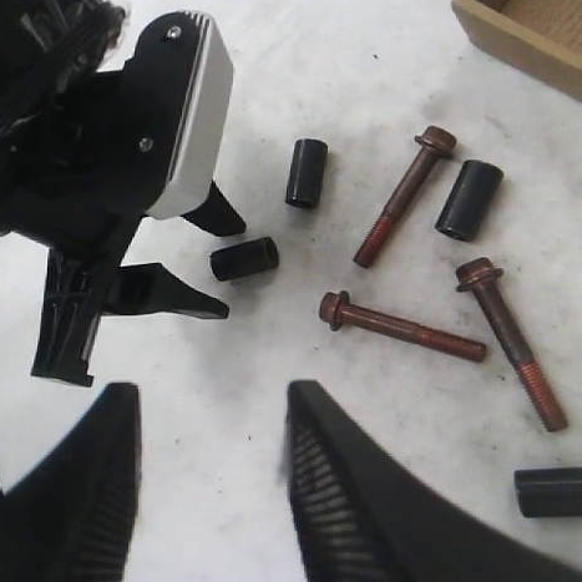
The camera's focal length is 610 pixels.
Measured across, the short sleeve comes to 2 centimeters.
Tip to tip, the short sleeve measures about 4 centimeters.
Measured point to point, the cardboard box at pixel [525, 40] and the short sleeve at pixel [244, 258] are 16 centimeters apart.
